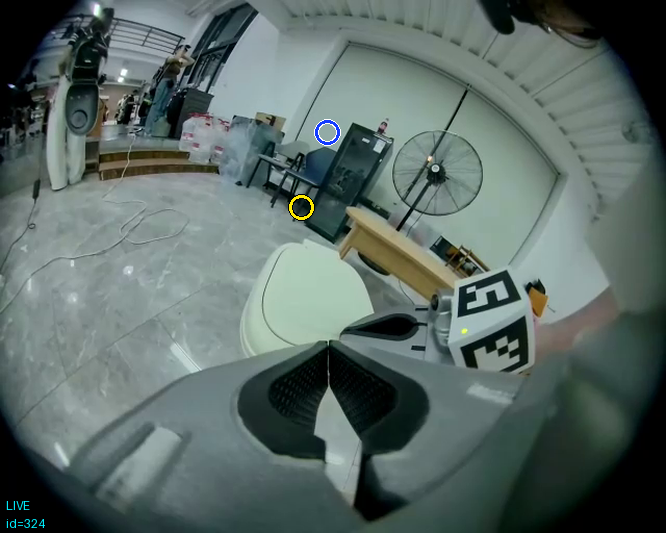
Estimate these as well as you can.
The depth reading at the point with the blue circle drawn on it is 176.1 cm.
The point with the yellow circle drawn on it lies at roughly 147.9 cm from the camera.
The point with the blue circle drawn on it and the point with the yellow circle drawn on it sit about 128.1 cm from each other.
